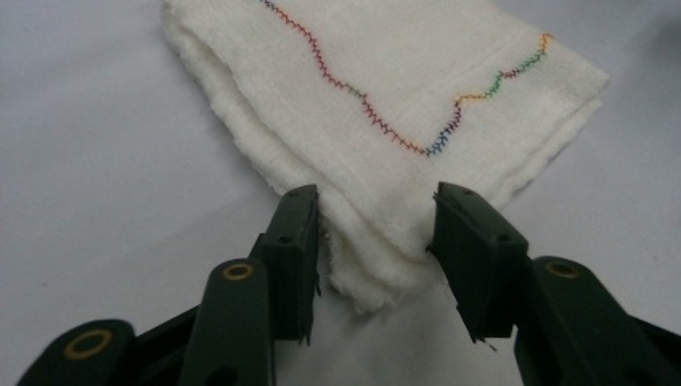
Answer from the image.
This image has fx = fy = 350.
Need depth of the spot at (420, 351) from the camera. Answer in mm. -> roughly 106 mm
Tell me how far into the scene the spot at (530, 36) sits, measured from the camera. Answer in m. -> roughly 0.149 m
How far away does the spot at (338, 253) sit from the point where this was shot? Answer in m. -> roughly 0.094 m
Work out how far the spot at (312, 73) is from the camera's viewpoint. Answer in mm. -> roughly 115 mm
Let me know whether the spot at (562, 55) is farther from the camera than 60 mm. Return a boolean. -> true
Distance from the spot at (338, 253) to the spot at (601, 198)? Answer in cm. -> roughly 12.2 cm
